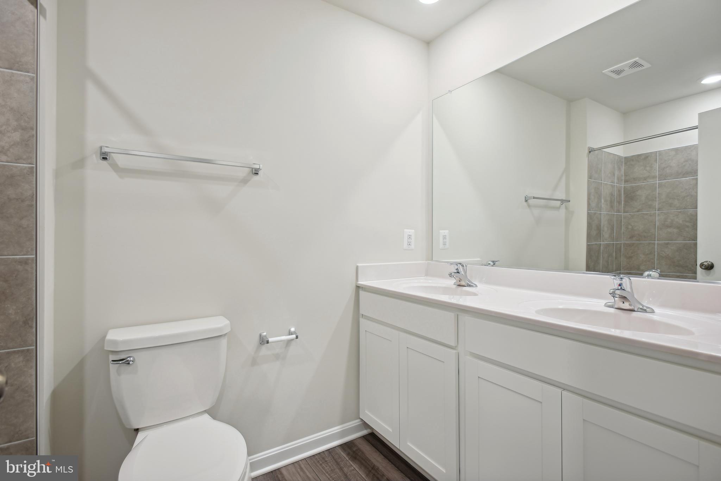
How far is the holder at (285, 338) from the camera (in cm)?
168.7
